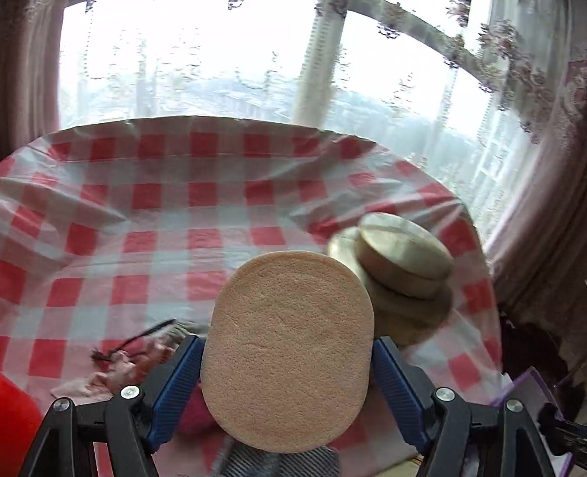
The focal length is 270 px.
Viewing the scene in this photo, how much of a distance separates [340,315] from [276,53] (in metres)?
0.622

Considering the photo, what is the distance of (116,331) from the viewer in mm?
259

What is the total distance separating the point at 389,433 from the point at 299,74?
711 mm

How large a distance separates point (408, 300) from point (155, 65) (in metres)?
0.653

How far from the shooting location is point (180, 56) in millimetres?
459

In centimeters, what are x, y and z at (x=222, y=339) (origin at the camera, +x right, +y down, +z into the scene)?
(-3.0, 4.2, 10.2)

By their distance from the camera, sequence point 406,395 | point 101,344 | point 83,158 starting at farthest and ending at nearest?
1. point 83,158
2. point 101,344
3. point 406,395

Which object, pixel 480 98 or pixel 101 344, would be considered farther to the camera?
pixel 480 98

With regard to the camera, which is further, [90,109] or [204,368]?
[90,109]

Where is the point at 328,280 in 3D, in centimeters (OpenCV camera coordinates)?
(1.5, 1.8, 11.4)

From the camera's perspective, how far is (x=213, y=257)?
40.4cm

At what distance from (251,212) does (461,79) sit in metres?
0.794

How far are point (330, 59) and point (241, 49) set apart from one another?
22.1 centimetres

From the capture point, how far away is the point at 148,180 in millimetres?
468

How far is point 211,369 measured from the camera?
0.317 ft

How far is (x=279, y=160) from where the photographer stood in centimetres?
56.4

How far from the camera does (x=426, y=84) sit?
2.125 feet

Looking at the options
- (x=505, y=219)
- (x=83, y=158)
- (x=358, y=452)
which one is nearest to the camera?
(x=358, y=452)

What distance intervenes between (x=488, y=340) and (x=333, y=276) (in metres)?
0.430

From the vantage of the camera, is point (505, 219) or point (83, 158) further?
point (505, 219)

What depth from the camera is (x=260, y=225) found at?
0.496m

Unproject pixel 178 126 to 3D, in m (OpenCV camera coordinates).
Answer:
(-0.240, -0.243, 0.493)

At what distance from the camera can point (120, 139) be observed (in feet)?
1.464
